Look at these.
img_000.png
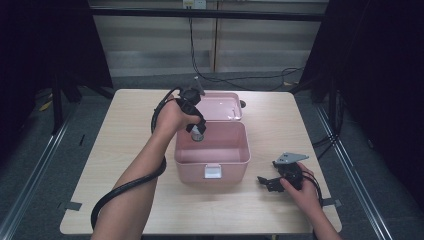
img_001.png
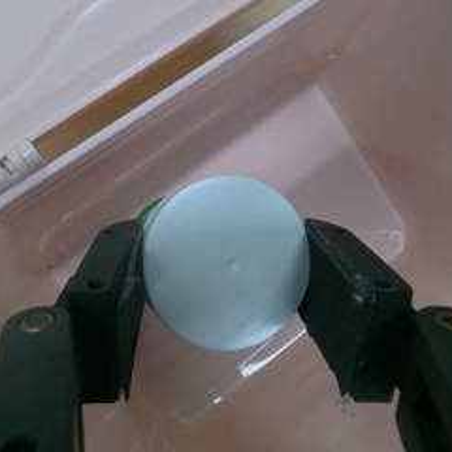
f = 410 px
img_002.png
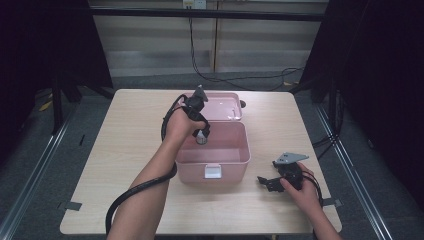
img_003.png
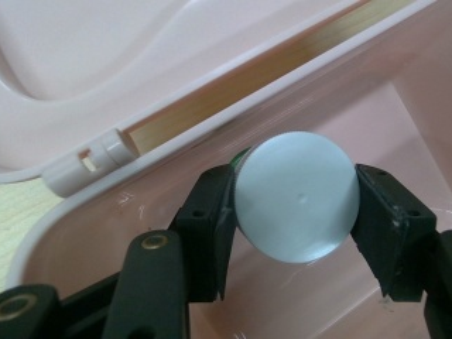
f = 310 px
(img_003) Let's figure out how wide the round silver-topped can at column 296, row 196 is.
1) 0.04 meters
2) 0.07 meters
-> 1
